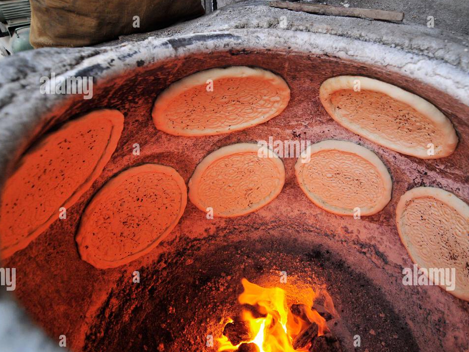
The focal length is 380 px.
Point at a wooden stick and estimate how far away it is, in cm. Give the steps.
Position in the image: (340, 11)
Edge pixels: (269, 3), (403, 17)
Apparent size = √((403 - 269)² + (17 - 3)²) = 135 px
Actual size ≈ 37.0 cm
Depth = focal length × actual size / apparent size = 380 × 37.0 / 135 = 104.1 cm
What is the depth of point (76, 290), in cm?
106.1
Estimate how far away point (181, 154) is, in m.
1.162
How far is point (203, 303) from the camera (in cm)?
132.4
